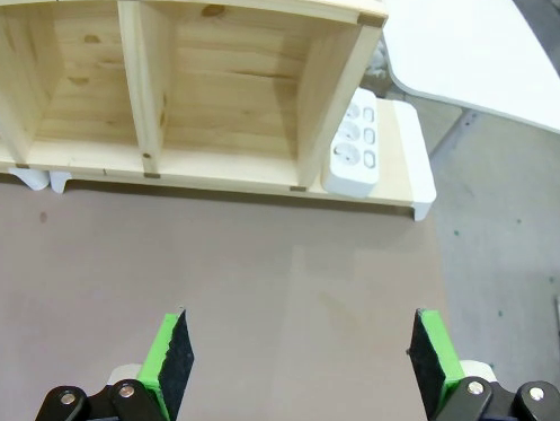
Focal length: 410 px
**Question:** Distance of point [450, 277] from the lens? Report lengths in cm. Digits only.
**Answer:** 164.3

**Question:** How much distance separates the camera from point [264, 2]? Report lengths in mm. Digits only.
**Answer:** 285

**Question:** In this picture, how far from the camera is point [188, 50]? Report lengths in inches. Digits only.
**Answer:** 21.3

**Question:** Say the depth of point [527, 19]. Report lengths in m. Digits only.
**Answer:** 3.199

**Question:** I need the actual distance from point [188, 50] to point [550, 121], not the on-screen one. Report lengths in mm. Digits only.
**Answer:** 872

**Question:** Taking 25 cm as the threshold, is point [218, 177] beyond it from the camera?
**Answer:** Yep

